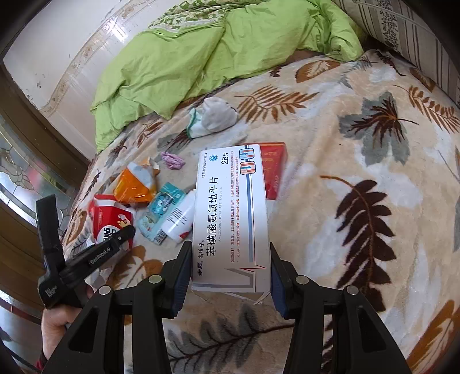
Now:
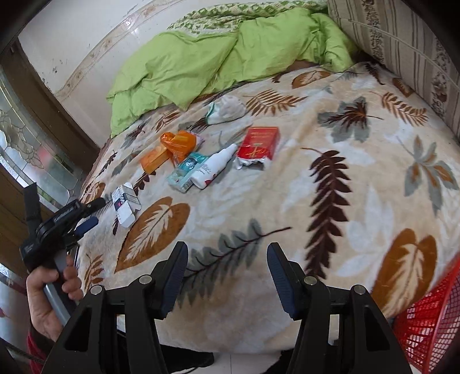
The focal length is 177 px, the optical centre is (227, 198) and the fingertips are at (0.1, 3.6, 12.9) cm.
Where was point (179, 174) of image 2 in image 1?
[150, 219]
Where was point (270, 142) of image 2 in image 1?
[274, 170]
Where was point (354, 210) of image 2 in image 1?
[396, 292]
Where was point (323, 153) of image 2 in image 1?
[354, 185]
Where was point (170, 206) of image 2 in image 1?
[143, 261]
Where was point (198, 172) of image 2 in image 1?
[169, 223]
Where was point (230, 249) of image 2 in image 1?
[214, 343]
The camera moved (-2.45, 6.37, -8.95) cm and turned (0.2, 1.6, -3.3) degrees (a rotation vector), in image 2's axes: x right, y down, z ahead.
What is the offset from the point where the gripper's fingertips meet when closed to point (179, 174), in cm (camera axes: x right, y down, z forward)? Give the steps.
Match in image 1: (150, 219)
Lens distortion: small
With the camera's turn undone = (150, 219) rotated by (-0.2, -1.6, 3.3) degrees = (143, 215)
Parallax in y = 215 - 174 = 41 px
Pixels from centre = 215 - 198 = 17 px
Depth = (focal length × move down - pixels from centre × move ahead) / parallax = (177 × 6.37 - 17 × (-8.95)) / 41 = (1127.49 - (-152.15)) / 41 = 1279.64 / 41 = 31.2 cm
Right of the camera ≈ -8.6 cm
Down from the camera ≈ -4.4 cm
Offset = (right, down, depth) - fingertips = (-8.6, -4.4, 31.2) - (0.1, 3.6, 12.9) = (-8.7, -8.0, 18.3) cm
Would closing now pinch that exact spot? no
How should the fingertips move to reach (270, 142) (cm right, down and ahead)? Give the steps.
Match in image 1: (274, 170)
Lens distortion: too large to triangulate
Depth ≈ 26.3 cm
Right of the camera ≈ 6.8 cm
Down from the camera ≈ -8.8 cm
Offset = (right, down, depth) - fingertips = (6.8, -8.8, 26.3) - (0.1, 3.6, 12.9) = (6.7, -12.4, 13.4) cm
Would closing now pinch that exact spot? no
